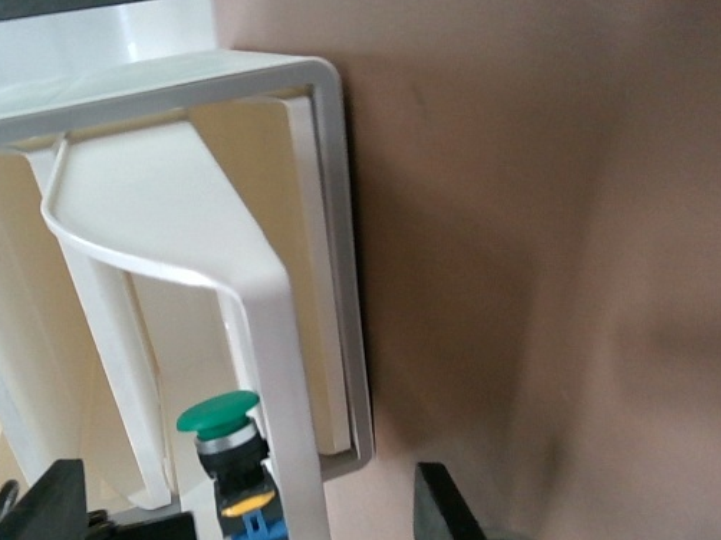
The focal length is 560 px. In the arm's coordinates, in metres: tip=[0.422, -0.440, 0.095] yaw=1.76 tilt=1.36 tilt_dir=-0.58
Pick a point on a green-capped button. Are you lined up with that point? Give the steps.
Green-capped button: at (230, 427)
Going straight down, the gripper lands at: (544, 395)
Gap right in the image ≈ -0.052 m
Gap up in the image ≈ -0.059 m
Image right, in the arm's axes = (cos(yaw), sin(yaw)) = (cos(1.76), sin(1.76)) = (-0.188, 0.982)
Image up, in the arm's axes = (-sin(yaw), cos(yaw)) = (-0.982, -0.188)
Move = gap right × image right + gap up × image up = -0.052 × (-0.188, 0.982) + (-0.059) × (-0.982, -0.188) = (0.068, -0.040) m
Target = tip + move = (0.422, -0.440) + (0.068, -0.040) = (0.490, -0.480) m
Distance to move = √(0.068² + (-0.040)²) = 0.079 m
Lined up (within 0.02 m)? 0.079 ≥ 0.02, so no
